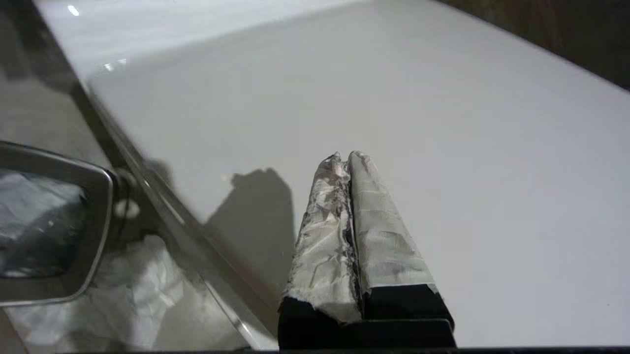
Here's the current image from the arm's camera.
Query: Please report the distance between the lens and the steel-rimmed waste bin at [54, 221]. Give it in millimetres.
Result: 443 mm
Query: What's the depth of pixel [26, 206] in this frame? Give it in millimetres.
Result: 454 mm
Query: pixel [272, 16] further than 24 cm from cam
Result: Yes
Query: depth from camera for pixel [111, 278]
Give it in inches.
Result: 25.7 in
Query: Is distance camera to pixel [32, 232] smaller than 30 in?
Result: Yes
